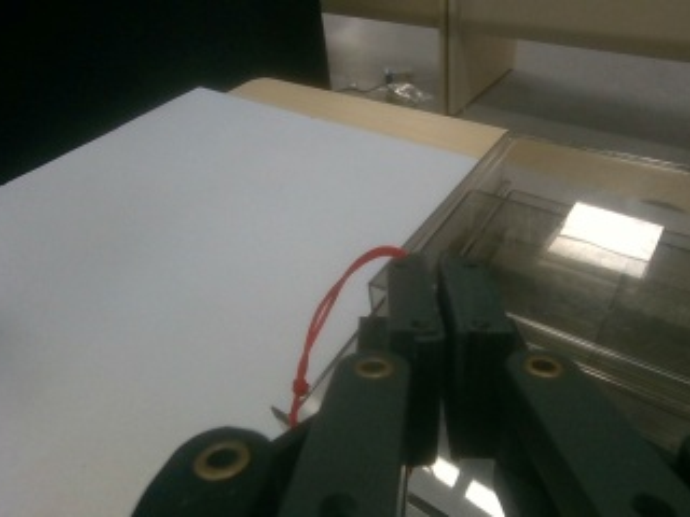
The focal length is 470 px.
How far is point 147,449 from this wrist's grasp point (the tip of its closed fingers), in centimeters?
21.7

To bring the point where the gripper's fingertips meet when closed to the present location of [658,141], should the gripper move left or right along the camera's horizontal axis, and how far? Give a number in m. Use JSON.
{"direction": "right", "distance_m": 1.042}

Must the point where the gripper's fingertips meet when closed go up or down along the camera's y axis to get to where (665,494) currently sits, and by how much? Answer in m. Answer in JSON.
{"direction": "down", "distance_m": 0.018}

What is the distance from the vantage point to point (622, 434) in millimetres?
53

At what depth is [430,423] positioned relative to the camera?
0.255 ft

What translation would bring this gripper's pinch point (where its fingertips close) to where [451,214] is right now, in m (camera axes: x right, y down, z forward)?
(0.028, -0.026, 0.092)

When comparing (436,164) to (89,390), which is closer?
(89,390)

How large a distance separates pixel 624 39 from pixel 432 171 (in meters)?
1.234

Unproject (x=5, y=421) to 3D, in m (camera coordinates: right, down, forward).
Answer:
(-0.196, 0.095, 0.289)

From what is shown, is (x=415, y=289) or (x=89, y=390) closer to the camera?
(x=415, y=289)

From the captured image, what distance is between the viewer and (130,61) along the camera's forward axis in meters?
0.999

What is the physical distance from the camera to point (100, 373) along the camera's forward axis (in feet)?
0.996

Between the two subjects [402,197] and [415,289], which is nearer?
[415,289]

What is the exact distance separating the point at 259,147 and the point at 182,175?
0.079 metres

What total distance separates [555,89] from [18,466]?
204.1cm

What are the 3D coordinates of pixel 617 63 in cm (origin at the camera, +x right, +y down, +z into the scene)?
(118.7, -85.1, 192.8)

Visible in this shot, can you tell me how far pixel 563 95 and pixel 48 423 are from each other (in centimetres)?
197.4

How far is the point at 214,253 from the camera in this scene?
1.226ft

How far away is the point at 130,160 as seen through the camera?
0.496m

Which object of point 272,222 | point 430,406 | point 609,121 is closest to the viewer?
point 430,406

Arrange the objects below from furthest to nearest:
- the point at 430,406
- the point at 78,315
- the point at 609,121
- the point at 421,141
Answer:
the point at 609,121 > the point at 421,141 > the point at 78,315 > the point at 430,406

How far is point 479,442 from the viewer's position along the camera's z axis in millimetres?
76

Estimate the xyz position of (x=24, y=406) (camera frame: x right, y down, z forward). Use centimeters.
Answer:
(-18.9, 8.8, 29.5)

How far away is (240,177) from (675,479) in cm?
43.2

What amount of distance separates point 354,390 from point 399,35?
2.677m

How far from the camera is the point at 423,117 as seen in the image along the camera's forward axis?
1.700ft

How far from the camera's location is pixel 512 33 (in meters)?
1.443
